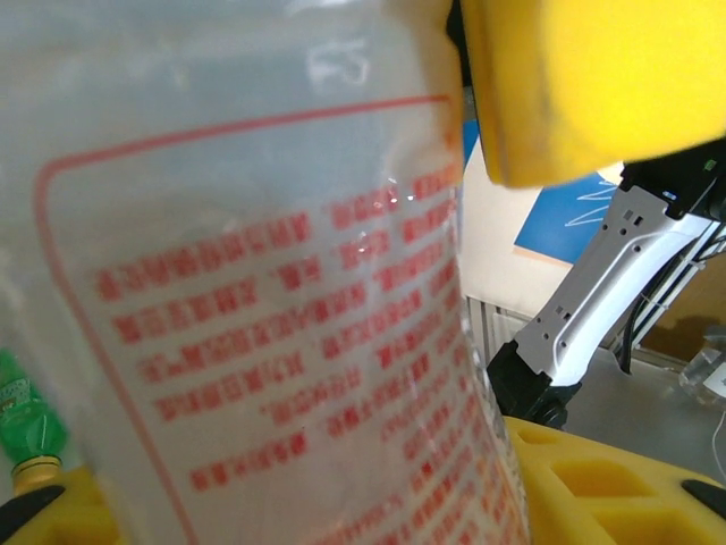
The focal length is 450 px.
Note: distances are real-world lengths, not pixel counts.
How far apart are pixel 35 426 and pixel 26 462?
2.8 cm

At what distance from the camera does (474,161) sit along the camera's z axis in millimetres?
690

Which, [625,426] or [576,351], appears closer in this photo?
[576,351]

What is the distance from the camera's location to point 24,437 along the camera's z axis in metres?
0.36

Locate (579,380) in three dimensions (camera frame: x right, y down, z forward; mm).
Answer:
(217, 110, 447)

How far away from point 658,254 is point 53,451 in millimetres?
532

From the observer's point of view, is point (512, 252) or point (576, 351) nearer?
point (576, 351)

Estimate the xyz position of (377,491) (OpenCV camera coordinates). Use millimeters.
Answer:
(2, 27, 54)

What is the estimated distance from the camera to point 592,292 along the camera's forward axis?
1.324 feet

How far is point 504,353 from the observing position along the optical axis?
1.571 ft

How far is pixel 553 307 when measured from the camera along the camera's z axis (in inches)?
17.17

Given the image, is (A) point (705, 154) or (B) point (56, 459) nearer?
(A) point (705, 154)

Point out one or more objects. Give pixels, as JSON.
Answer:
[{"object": "clear bottle", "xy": [261, 284]}]

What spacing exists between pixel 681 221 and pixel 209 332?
40.8 centimetres

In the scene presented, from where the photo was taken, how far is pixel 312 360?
5.1 centimetres

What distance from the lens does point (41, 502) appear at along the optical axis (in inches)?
2.38

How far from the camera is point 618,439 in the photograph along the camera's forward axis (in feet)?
1.98

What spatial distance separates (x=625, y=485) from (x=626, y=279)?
37.3cm
